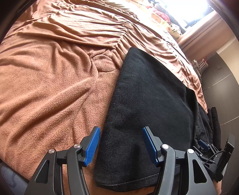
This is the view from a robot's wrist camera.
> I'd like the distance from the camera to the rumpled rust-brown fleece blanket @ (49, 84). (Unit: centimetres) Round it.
It's roughly 11 cm from the lens.
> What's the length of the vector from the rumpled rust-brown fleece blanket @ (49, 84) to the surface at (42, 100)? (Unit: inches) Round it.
It comes to 1 in.
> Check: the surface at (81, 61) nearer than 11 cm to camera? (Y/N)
N
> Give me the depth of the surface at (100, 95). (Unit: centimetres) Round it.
Estimated at 15 cm.
